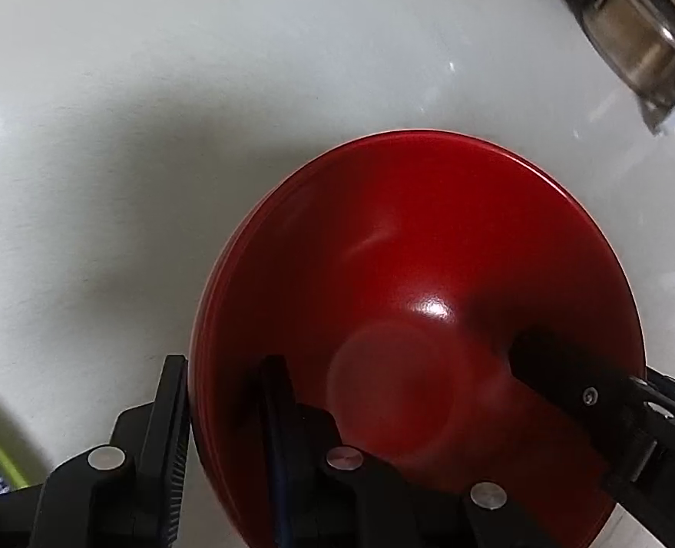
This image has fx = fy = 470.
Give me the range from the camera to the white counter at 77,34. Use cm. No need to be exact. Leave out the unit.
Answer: 22
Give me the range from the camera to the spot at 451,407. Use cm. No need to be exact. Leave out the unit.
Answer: 16
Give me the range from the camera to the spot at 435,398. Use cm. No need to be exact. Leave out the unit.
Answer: 16
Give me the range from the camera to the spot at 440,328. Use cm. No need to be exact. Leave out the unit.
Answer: 16
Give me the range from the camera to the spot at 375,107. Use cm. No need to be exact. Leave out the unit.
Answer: 26
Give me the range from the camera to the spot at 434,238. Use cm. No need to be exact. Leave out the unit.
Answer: 15
